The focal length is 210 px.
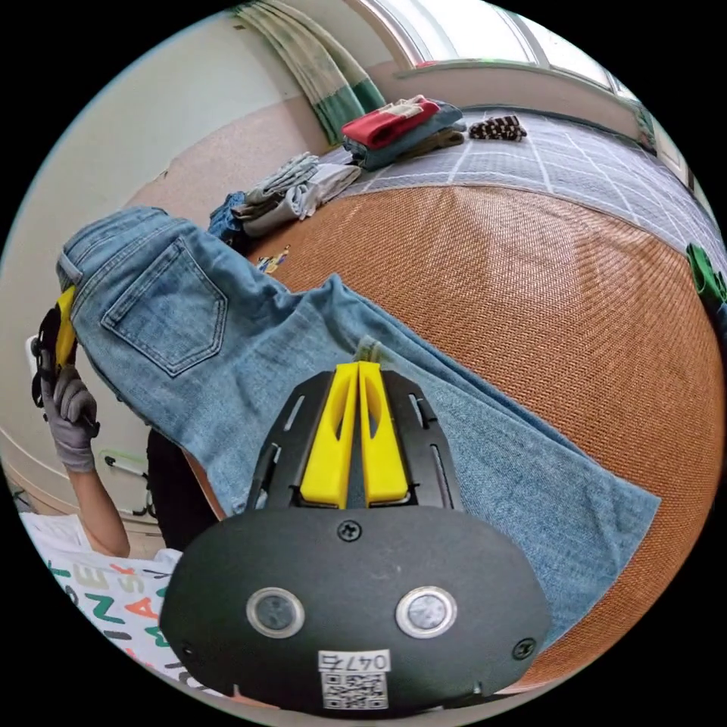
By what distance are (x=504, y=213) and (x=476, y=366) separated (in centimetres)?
36.0

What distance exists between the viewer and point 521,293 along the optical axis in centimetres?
25.3

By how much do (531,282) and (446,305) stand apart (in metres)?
0.146

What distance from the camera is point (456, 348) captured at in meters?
0.263

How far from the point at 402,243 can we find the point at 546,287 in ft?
0.906

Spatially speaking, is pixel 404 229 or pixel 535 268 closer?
pixel 535 268

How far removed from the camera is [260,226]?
2.216 ft

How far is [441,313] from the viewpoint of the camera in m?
0.291

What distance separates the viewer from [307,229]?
0.577 m

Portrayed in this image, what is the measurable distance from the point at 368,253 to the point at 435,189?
0.285m

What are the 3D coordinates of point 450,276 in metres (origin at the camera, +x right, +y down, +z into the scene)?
(0.135, -0.155, 0.311)

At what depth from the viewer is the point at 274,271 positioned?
0.542 metres

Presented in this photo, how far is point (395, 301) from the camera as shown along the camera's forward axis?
0.328 metres

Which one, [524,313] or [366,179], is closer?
[524,313]

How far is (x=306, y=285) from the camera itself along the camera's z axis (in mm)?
447

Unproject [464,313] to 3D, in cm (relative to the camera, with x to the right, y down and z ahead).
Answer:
(13.7, -8.2, 27.6)

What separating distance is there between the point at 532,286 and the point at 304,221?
71.1 cm

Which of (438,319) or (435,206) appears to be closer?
(438,319)

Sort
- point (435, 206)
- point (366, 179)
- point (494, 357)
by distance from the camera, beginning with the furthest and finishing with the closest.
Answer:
point (366, 179), point (435, 206), point (494, 357)

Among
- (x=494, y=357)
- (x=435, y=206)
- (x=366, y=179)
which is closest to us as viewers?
(x=494, y=357)

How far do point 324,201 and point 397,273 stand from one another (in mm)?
549

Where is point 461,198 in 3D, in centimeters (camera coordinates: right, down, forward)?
(22.0, -40.2, 37.2)

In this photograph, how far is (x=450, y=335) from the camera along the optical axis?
0.897 ft
